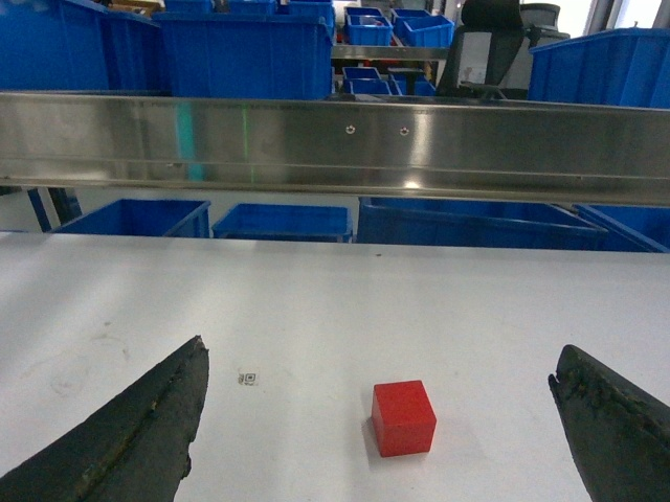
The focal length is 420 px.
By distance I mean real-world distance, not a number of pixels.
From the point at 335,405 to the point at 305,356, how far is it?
6.0cm

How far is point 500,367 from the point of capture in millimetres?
369

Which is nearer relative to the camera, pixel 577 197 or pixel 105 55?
pixel 577 197

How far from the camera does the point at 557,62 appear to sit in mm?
1109

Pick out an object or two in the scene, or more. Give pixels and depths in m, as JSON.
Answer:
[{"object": "white counter", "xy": [315, 303], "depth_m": 0.438}, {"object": "magnetic block", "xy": [403, 417], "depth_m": 0.275}, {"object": "tiny printed square marker", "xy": [248, 378], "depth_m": 0.347}]

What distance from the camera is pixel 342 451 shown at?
293mm

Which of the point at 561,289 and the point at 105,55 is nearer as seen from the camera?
the point at 561,289

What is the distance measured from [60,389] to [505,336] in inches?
15.36

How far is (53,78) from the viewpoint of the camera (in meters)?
0.73

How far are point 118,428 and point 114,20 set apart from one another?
1020 millimetres

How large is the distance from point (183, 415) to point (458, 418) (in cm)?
27.7

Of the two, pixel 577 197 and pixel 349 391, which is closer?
pixel 349 391

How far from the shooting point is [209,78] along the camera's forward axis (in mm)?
905

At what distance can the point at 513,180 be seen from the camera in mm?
475

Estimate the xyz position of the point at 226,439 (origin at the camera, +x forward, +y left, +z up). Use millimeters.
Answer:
(300, 84, -128)

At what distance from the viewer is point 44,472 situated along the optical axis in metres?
0.06

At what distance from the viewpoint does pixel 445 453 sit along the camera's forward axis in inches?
11.55

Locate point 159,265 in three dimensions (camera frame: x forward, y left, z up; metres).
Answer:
(0.496, 0.218, -0.004)
